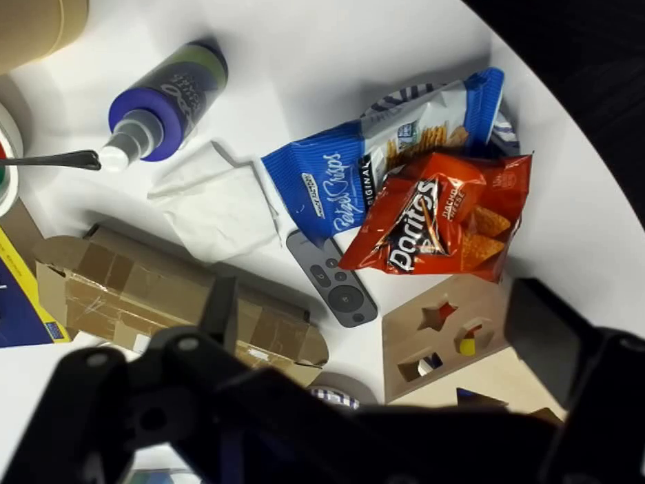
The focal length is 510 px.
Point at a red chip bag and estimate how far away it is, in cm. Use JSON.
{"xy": [439, 226], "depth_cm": 41.0}
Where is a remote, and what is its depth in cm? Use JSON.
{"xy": [344, 293], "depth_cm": 55.2}
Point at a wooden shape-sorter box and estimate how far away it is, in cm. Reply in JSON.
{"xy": [445, 327], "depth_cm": 48.3}
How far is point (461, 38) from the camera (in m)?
0.40
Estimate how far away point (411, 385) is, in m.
0.46
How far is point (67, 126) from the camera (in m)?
0.49
